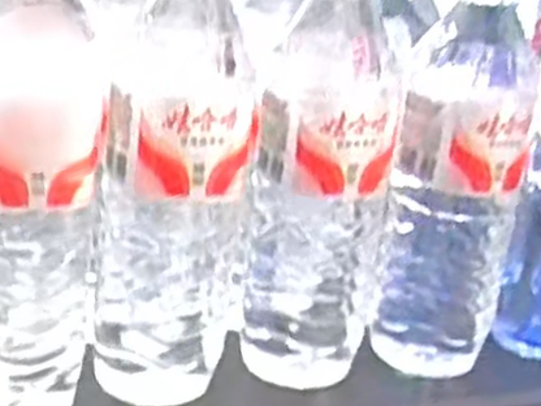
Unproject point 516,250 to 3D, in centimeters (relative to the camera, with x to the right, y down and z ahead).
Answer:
(14.6, 2.8, 58.7)

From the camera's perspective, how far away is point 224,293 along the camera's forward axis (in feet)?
1.624

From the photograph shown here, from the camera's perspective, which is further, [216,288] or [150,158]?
[216,288]

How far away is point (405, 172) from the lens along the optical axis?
1.691ft

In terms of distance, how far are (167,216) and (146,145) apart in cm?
3.5

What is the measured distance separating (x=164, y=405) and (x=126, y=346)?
0.046 m

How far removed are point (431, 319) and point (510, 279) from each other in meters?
0.076

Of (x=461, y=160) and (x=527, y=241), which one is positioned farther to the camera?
(x=527, y=241)

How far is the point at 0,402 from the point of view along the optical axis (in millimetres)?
441

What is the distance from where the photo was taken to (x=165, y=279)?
0.451 m

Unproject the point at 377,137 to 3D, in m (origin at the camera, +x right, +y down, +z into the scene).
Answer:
(0.051, -0.031, 0.464)

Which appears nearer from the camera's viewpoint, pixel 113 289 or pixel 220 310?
pixel 113 289

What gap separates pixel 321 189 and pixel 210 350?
10.2 centimetres

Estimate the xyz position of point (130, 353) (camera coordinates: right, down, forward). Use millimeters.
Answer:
(-65, 70, 450)

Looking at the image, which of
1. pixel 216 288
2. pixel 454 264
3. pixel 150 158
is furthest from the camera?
pixel 454 264

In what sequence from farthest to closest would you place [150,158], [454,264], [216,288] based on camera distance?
[454,264] → [216,288] → [150,158]

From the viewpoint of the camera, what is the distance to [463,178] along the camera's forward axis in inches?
19.58

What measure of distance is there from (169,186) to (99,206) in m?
0.035

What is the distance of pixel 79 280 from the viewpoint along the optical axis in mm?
440

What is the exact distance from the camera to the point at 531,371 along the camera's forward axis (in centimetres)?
56.4

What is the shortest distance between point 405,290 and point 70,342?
0.195 meters

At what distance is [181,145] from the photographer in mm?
421

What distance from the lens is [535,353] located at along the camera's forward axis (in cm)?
57.2
